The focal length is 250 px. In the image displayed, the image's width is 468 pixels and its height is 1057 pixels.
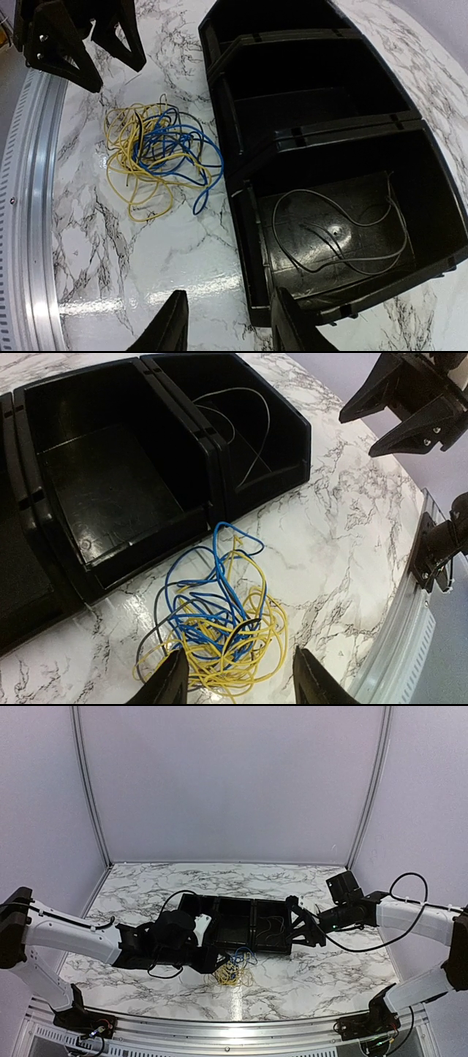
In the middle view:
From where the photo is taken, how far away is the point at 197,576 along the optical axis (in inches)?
7.94

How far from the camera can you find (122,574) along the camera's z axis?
146mm

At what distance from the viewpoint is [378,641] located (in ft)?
0.81

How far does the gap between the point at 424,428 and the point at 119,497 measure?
0.842 ft

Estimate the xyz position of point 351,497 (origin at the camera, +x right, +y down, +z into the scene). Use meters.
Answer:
(0.163, -0.052, 0.330)

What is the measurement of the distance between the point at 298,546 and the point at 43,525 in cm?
22.6

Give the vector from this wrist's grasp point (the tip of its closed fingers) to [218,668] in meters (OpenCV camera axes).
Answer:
(-0.016, 0.050, 0.076)

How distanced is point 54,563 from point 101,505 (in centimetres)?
9.3

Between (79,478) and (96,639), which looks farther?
(79,478)

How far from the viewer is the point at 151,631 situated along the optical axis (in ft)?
0.56

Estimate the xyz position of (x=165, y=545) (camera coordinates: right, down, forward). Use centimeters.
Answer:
(-5.0, 0.8, 16.5)

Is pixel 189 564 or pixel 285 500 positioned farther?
pixel 285 500

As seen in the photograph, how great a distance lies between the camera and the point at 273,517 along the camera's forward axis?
25.8cm

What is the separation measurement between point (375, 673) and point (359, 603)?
0.291ft

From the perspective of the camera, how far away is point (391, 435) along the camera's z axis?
0.15 meters

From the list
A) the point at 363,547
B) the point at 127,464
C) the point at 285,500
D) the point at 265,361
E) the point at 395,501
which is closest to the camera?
the point at 127,464

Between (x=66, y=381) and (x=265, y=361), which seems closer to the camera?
(x=66, y=381)

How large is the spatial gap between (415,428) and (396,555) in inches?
9.46

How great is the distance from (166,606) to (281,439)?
0.20m

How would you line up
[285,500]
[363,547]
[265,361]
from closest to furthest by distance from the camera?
[285,500] → [363,547] → [265,361]

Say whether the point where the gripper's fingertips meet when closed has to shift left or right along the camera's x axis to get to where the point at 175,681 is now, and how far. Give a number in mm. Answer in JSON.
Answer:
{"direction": "left", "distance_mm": 23}

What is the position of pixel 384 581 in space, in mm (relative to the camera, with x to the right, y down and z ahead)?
(197, 65, 288)

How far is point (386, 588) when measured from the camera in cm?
28.4

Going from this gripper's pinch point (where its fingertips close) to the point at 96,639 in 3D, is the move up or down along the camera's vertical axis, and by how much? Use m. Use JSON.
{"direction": "down", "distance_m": 0.026}

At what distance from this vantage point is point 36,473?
10.7cm

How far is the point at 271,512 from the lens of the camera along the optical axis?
260mm

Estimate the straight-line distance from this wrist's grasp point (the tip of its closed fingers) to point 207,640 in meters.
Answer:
0.08
